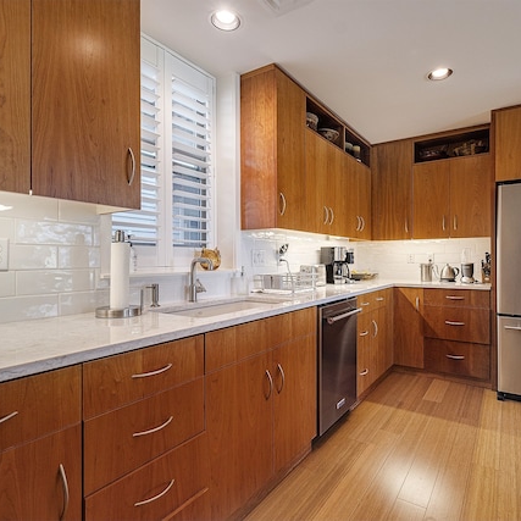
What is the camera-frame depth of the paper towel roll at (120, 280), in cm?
149.0
